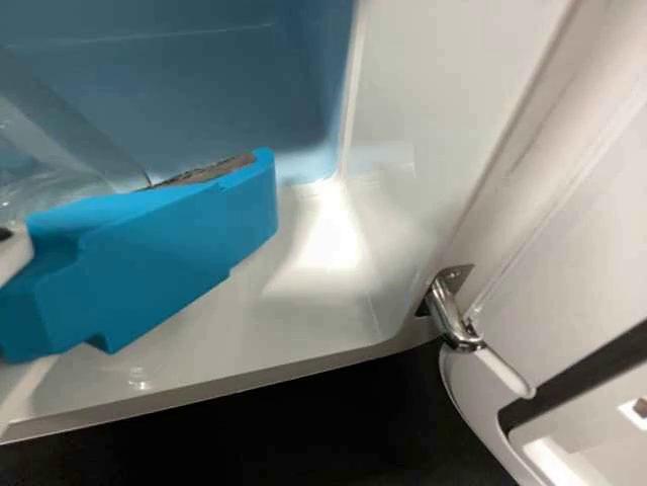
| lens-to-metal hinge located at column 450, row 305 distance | 143 mm |
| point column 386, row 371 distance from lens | 192 mm |
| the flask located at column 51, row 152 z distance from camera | 204 mm |
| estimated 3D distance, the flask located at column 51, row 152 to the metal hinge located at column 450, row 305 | 186 mm |
